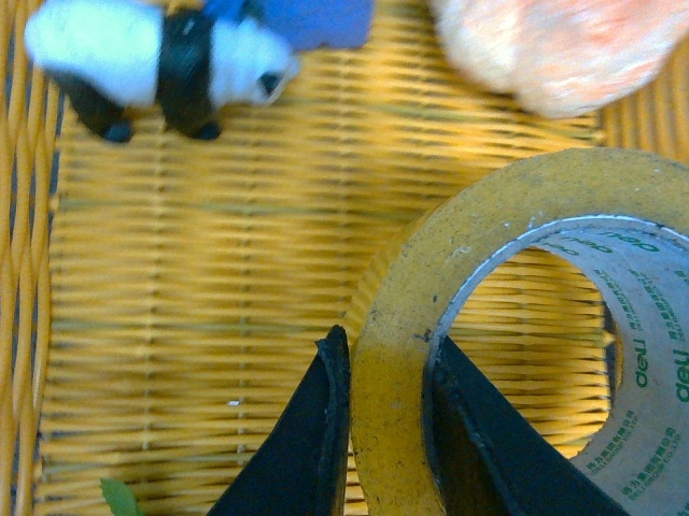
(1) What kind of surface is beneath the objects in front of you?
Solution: They are on a yellowish woven surface that looks like wicker.
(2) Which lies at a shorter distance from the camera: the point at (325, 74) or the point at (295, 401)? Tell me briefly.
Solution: Closer: the point at (295, 401)
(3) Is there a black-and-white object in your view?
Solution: Yes, near the top left.
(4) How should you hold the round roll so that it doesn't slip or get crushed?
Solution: Grip its ring wall firmly but gently.
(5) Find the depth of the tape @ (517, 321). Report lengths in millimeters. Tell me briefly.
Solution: Estimated at 168 millimetres.
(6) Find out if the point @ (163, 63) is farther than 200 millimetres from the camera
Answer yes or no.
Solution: No.
